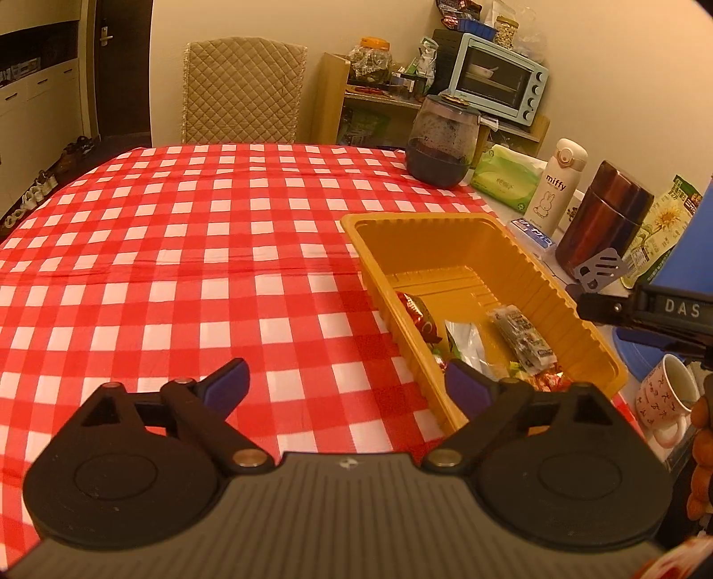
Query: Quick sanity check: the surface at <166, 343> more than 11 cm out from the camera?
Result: Yes
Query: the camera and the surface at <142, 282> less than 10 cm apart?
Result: No
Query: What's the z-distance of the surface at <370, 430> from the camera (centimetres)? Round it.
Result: About 23 cm
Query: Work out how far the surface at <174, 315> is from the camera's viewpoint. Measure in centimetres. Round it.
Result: About 28 cm
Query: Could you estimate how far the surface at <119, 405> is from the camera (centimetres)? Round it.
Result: About 7 cm
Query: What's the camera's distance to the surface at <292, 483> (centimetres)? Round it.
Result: About 5 cm
